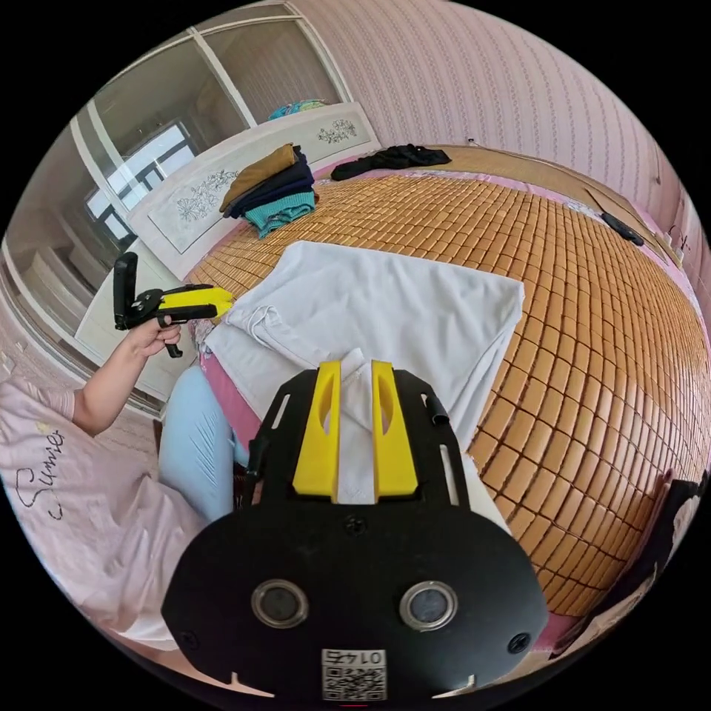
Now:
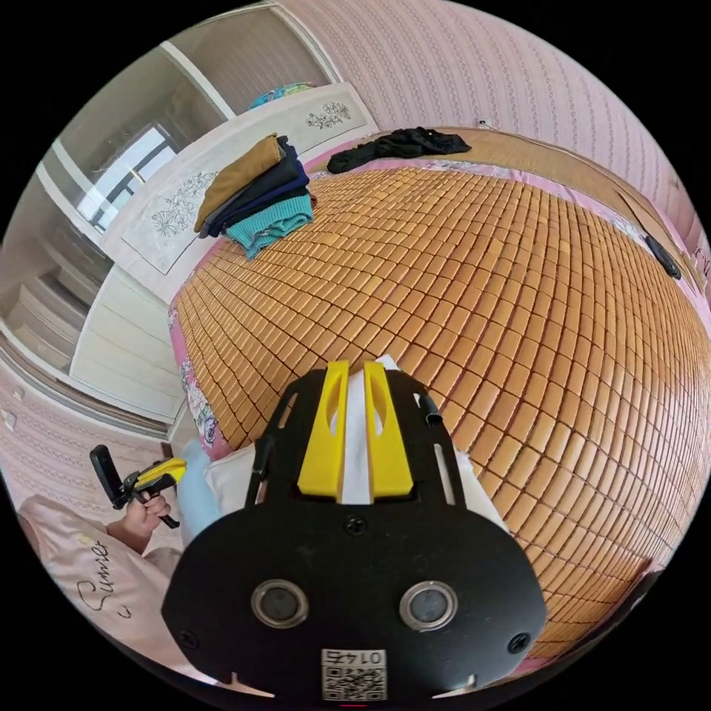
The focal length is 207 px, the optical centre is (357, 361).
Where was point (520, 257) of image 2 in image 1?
[459, 220]
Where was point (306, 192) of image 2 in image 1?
[311, 190]
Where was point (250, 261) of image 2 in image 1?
[261, 241]
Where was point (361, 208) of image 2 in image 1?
[352, 201]
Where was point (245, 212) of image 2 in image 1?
[262, 201]
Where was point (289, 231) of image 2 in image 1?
[295, 217]
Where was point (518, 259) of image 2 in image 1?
[457, 221]
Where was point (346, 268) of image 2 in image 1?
[334, 235]
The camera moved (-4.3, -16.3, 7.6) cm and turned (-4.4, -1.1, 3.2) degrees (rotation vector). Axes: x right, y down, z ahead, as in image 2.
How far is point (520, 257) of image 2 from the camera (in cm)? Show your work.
Same point in image 1: (459, 220)
Lens distortion: too large to triangulate
Estimated depth ≈ 22.1 cm
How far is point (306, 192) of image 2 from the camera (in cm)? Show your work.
Same point in image 1: (311, 190)
Lens distortion: too large to triangulate
Estimated depth ≈ 42.2 cm
